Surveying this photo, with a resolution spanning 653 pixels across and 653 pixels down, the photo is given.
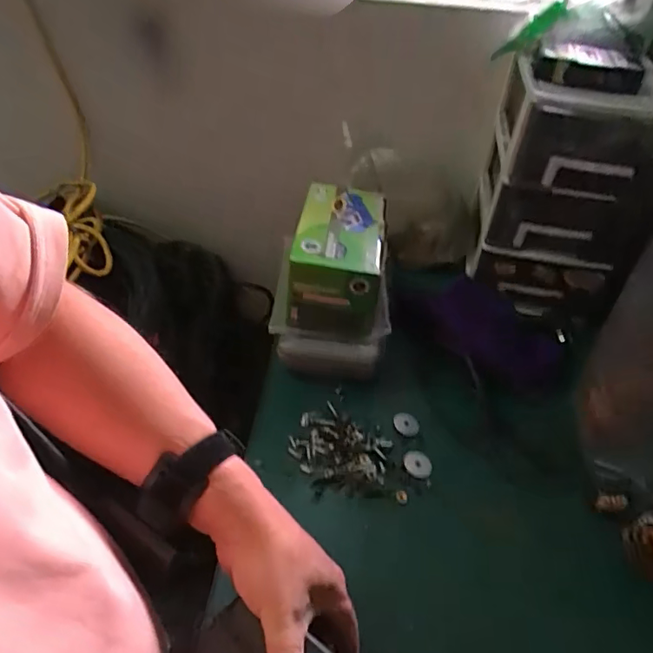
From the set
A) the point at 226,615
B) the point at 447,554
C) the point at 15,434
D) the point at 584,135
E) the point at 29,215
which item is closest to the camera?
the point at 15,434

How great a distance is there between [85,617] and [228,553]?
0.114m

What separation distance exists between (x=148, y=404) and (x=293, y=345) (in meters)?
0.283

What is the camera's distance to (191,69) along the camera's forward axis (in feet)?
2.774

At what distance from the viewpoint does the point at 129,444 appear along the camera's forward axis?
0.335 m

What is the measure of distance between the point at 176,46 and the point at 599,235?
0.681m

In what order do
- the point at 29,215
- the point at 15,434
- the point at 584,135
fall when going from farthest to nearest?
the point at 584,135, the point at 29,215, the point at 15,434

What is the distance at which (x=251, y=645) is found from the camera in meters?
0.318

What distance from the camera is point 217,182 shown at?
107.4 cm

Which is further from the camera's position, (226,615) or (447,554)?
(447,554)

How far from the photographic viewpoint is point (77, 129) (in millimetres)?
819

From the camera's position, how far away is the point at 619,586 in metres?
0.480

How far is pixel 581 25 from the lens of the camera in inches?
24.46

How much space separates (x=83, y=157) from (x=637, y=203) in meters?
0.791

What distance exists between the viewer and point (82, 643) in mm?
233

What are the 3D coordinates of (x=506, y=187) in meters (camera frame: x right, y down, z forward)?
(0.222, -0.171, 0.636)

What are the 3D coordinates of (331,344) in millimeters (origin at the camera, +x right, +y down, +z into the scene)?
(6, 21, 608)

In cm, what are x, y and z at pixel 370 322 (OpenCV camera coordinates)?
(5.2, -0.5, 60.9)

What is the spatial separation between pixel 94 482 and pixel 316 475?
0.236 m

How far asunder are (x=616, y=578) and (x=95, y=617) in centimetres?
46.1

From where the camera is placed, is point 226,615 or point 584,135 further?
point 584,135

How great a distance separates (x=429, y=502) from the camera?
52.7cm
